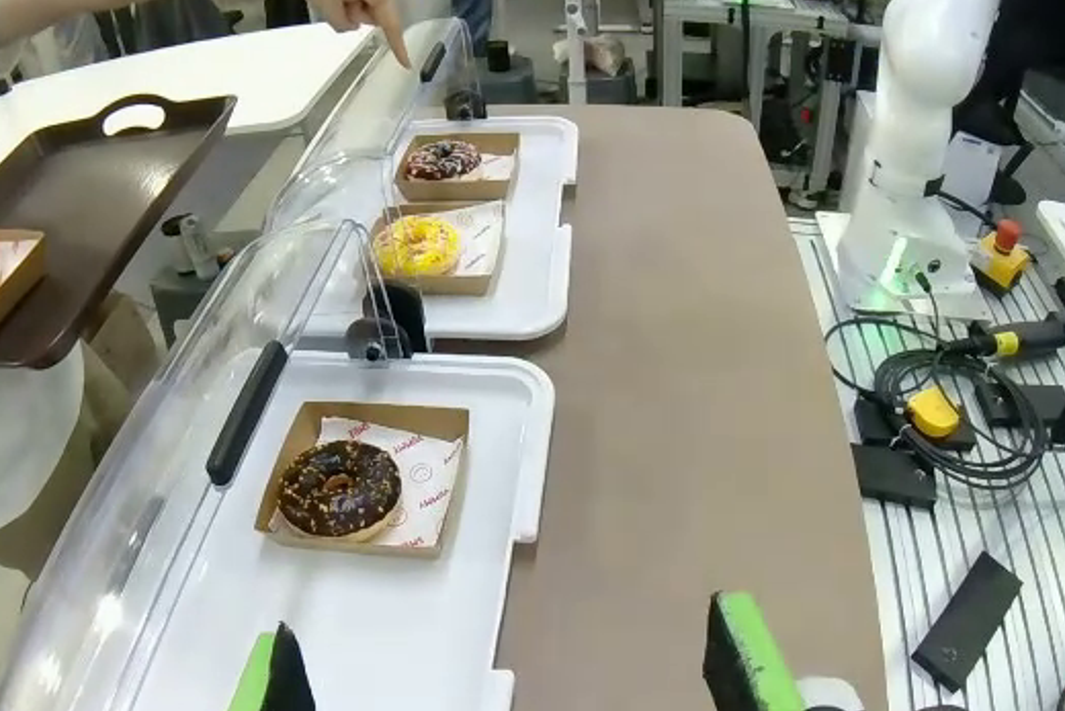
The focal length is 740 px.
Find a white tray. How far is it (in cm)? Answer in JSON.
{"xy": [396, 632], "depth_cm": 48.1}
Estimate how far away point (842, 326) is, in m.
0.855
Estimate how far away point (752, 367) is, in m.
0.627
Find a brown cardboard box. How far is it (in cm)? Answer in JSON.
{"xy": [443, 423], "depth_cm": 59.0}
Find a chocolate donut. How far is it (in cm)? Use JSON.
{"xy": [343, 484], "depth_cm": 54.8}
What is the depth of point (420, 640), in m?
0.476
